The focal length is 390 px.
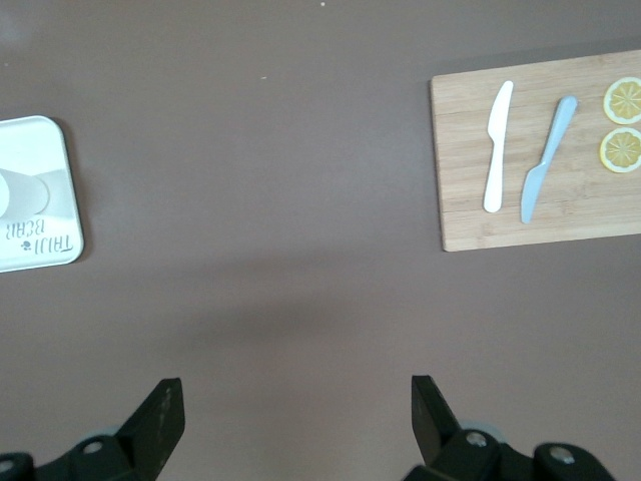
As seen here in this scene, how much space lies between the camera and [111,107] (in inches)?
22.11

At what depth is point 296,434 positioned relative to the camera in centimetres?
59.4

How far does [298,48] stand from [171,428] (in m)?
0.521

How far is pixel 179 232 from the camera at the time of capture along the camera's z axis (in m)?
0.574

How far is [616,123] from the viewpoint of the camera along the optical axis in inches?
20.07

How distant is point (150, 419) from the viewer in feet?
0.396

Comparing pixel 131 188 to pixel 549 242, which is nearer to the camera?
pixel 549 242

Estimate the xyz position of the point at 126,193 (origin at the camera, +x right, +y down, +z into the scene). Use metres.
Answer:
(-0.292, -0.072, 0.574)

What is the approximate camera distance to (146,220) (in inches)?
22.66

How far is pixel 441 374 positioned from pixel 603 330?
0.237 m

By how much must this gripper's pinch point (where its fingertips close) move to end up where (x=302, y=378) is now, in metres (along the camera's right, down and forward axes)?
(-0.019, 0.146, 0.421)

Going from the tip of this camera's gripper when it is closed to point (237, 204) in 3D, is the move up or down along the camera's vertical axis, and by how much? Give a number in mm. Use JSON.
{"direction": "up", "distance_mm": 114}

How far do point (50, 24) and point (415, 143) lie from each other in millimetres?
550

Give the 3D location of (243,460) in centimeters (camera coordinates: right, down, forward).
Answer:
(-12.4, 34.3, 60.5)

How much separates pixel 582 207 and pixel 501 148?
0.453ft

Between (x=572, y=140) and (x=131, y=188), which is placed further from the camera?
(x=131, y=188)

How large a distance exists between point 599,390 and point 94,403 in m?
0.768

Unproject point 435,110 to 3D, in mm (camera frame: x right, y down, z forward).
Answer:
(152, -178, 522)

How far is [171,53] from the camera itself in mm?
548

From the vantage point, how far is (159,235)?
0.577 meters

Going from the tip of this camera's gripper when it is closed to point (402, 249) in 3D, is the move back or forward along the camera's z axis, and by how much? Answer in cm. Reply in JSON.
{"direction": "forward", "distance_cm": 39.1}

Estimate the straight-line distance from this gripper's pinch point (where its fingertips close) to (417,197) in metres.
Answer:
0.427

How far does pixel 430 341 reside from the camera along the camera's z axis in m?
0.566

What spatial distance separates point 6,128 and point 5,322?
0.299 meters
